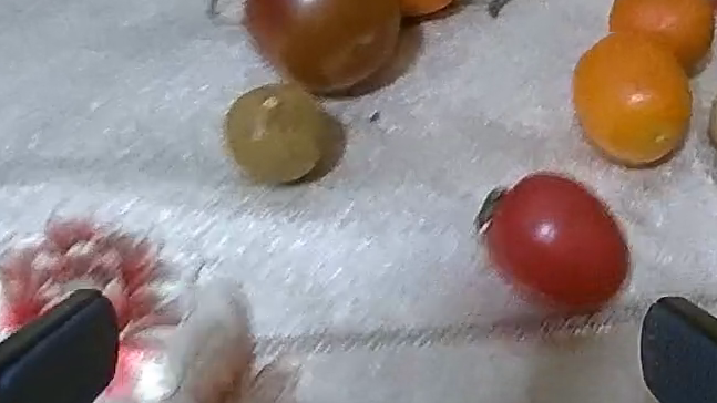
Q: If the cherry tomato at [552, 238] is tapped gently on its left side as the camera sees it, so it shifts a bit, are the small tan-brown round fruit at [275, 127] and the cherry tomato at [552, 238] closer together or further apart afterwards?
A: Further apart.
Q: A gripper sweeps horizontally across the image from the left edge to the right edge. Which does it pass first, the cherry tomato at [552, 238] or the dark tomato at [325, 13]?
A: The dark tomato.
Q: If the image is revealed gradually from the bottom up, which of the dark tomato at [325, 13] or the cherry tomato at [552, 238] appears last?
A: The dark tomato.
